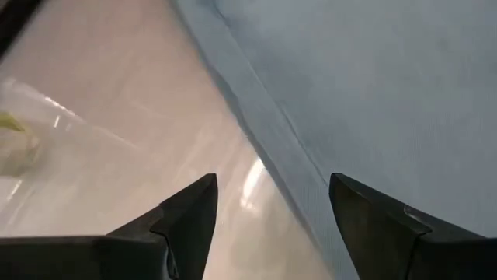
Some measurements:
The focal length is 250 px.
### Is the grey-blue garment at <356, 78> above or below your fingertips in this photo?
above

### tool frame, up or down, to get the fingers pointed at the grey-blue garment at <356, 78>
up

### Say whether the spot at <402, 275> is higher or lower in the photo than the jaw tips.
lower

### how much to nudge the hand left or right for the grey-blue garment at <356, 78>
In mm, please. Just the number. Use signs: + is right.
69

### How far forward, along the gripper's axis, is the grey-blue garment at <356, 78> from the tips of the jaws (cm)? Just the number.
9.9

